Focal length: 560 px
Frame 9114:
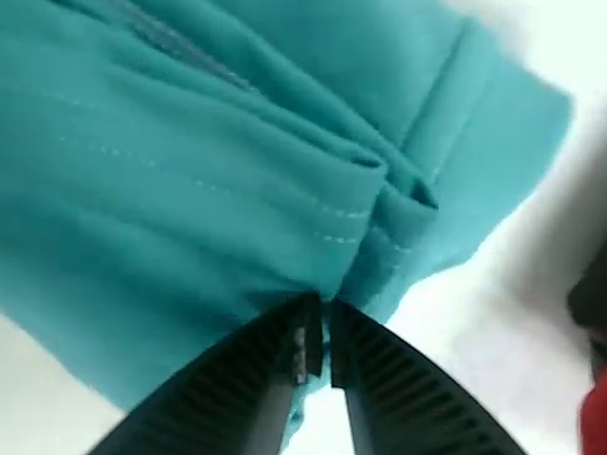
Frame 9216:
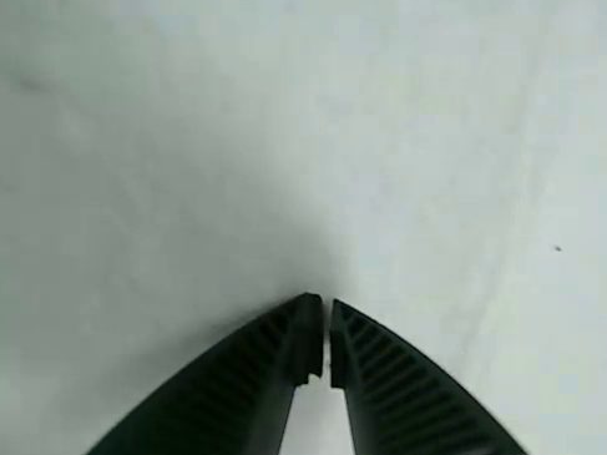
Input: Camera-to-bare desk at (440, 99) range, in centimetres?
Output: Approx. 11.6 cm
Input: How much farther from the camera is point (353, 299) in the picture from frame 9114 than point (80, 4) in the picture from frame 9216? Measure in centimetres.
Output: 2.5 cm
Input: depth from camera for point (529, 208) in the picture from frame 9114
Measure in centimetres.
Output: Approx. 12.3 cm
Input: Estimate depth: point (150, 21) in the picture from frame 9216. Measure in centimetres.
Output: Approx. 11.0 cm
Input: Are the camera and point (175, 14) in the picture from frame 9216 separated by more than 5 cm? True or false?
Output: True
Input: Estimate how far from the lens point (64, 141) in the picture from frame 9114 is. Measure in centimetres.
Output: Approx. 12.8 cm
